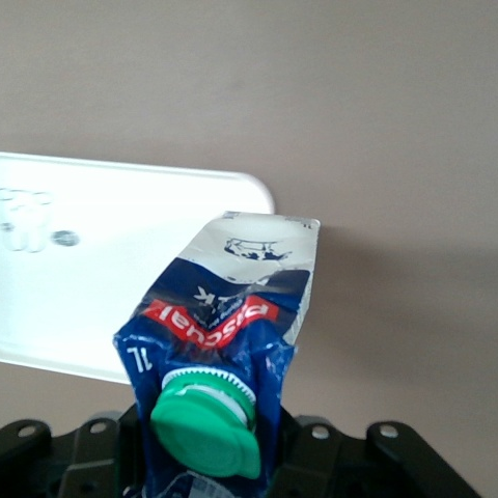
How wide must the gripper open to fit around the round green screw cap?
approximately 2.9 centimetres
